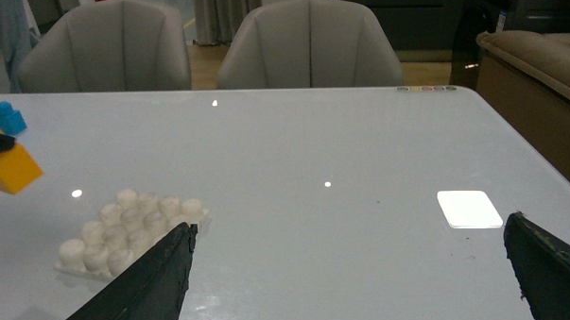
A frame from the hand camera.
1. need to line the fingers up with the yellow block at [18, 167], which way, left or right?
To grasp the yellow block at [18, 167], the jaws have to slide left.
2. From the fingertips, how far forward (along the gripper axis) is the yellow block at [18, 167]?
Ignoring sideways offset, the yellow block at [18, 167] is ahead of the fingertips along the gripper's axis by 21.6 centimeters.
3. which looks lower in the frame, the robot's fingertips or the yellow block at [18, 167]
The robot's fingertips are lower in the frame.
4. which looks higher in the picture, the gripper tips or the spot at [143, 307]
The gripper tips are higher in the picture.
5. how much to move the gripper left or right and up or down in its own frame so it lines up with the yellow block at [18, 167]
To center the yellow block at [18, 167] on the tool axis, the gripper moves 27.7 centimeters left and 12.7 centimeters down.
